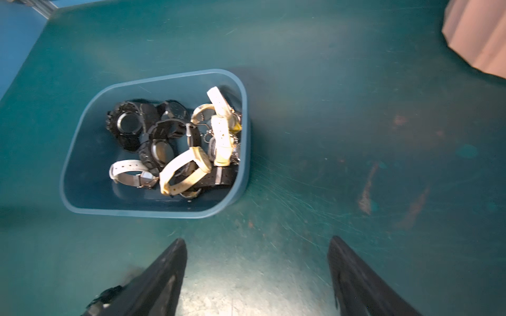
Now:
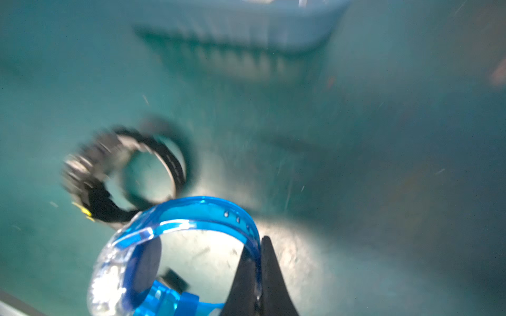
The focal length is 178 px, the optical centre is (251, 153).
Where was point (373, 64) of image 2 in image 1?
[274, 209]
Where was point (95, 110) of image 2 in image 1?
[95, 269]
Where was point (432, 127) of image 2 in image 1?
[325, 252]
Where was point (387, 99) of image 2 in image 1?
[289, 234]
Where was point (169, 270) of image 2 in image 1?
out of view
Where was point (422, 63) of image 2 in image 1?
[307, 203]
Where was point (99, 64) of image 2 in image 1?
[100, 233]
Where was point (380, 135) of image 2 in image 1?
[288, 264]
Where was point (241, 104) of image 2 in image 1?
[190, 252]
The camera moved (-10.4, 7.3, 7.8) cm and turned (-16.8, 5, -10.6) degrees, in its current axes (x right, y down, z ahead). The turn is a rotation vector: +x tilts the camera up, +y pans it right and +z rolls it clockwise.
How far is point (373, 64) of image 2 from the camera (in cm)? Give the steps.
Same point in image 1: (274, 209)
Lens distortion: small, but non-square pixels can throw off triangulation
Depth ≈ 15.5 cm
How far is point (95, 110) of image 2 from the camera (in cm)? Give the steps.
Same point in image 1: (95, 269)
Lens distortion: small, but non-square pixels can throw off triangulation
Depth ≈ 17.7 cm
